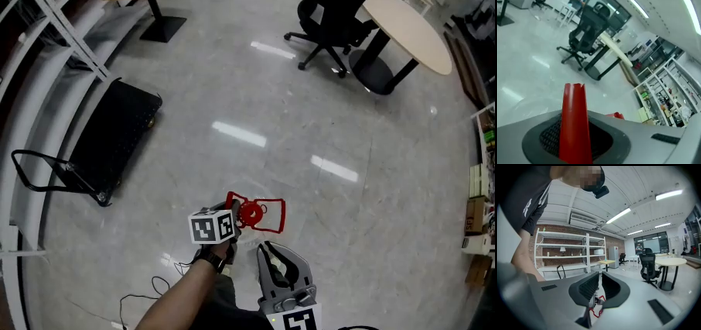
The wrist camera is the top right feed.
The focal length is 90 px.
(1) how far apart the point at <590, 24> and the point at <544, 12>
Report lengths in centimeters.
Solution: 297.6 cm
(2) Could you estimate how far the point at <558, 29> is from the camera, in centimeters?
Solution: 228.2 cm
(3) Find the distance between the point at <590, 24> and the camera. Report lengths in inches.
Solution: 47.8 in
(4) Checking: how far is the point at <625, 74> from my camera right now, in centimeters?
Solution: 442.2 cm
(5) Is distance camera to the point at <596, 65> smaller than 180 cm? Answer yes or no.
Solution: no
